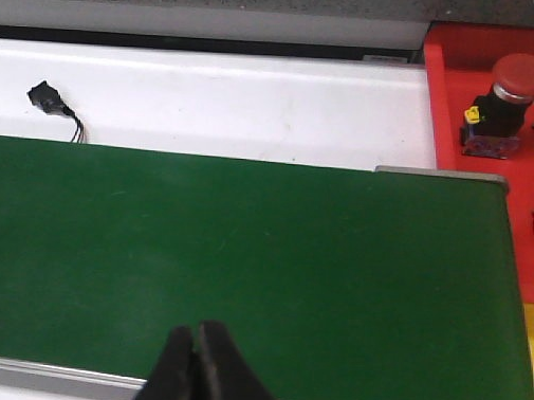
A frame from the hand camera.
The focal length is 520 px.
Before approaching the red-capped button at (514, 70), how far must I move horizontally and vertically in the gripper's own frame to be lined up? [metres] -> 0.214 metres to the right and 0.044 metres up.
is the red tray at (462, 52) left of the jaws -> No.
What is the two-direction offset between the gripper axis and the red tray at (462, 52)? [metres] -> 0.224 metres to the right and 0.052 metres up.
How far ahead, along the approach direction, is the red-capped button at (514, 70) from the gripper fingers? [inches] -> ~10.3 inches.
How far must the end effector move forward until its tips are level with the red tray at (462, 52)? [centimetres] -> ~35.7 centimetres.
